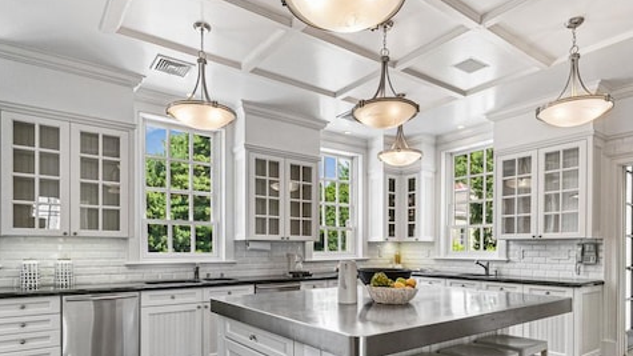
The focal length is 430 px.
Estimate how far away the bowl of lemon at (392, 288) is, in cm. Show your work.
Edges: (367, 285), (416, 294)
Actual span: about 31.3 cm
Span in the image = sqrt((416 - 367)^2 + (294 - 285)^2) = 50 px
Depth = focal length * actual span / span in the image = 430 * 31.3 / 50 = 269.2 cm
